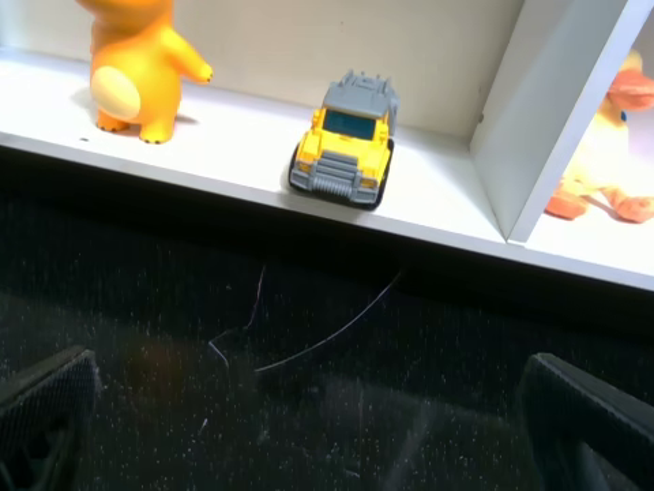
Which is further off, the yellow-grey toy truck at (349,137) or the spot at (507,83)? the spot at (507,83)
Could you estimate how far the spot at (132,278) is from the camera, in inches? around 13.4 inches
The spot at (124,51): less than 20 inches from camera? yep
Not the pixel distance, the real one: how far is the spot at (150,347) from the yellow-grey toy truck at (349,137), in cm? around 19.1 centimeters
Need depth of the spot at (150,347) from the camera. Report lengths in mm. around 289 millimeters
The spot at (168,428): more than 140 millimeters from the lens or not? yep
